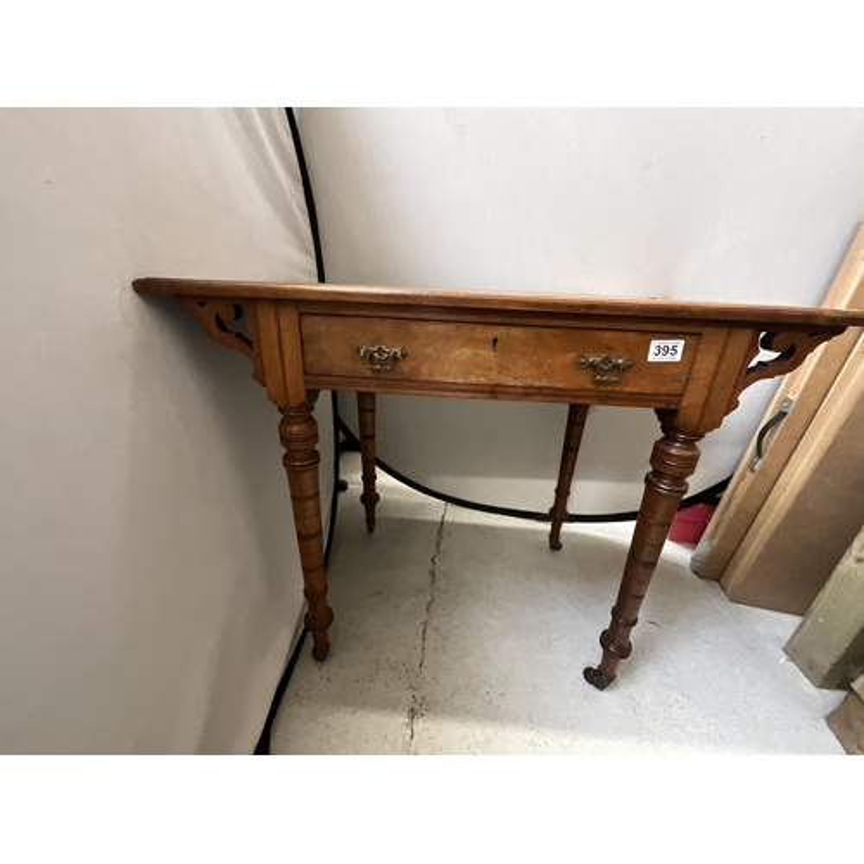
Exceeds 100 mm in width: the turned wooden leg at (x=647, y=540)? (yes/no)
No
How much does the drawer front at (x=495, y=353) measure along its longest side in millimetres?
590
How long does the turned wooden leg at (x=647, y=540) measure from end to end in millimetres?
466
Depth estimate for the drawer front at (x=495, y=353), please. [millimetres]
717
